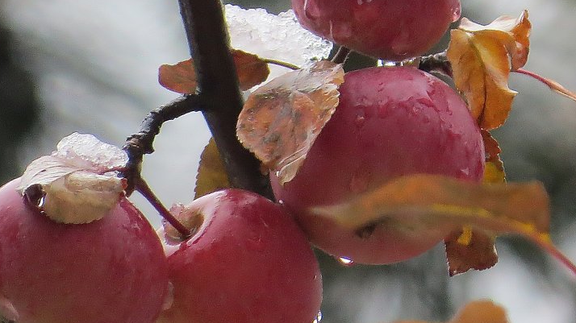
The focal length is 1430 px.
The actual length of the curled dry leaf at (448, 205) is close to 0.04 m.
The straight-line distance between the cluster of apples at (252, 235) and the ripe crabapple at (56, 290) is 0.05 m.
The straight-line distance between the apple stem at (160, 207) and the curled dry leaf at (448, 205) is 0.09 m.
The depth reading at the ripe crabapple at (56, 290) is 0.30 m.
